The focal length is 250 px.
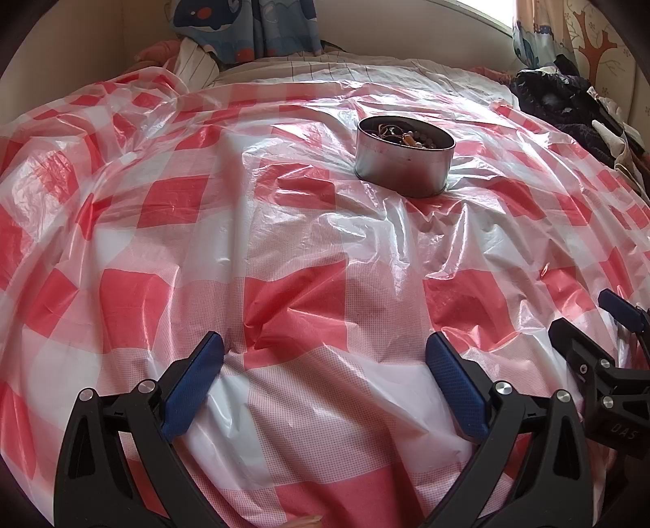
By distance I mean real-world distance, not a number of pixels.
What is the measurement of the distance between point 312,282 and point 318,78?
0.673 metres

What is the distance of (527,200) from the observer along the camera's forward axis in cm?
17.8

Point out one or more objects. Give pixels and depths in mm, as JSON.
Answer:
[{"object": "striped pillow", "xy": [195, 68], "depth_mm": 458}, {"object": "round metal tin", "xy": [404, 162], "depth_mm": 185}, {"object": "red-and-white checked plastic sheet", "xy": [284, 252], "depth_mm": 136}]

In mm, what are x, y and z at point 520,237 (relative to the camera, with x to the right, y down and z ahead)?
(163, -22, 159)

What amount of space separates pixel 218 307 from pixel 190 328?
1.8cm

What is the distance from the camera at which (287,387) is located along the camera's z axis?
0.289 ft

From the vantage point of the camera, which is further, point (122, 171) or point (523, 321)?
point (122, 171)

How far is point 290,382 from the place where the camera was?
0.090 m

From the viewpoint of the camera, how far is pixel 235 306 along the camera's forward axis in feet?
0.373

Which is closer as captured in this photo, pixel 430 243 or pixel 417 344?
pixel 417 344

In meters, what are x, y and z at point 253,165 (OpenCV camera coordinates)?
(-0.050, -0.071, 0.164)

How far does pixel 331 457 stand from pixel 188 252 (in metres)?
0.137

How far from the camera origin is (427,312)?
12.2 cm

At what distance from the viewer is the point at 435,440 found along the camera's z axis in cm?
6.7

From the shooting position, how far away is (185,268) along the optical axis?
0.133 m

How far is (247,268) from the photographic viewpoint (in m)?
0.126

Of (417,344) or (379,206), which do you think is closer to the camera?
(417,344)

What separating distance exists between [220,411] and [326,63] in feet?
2.702
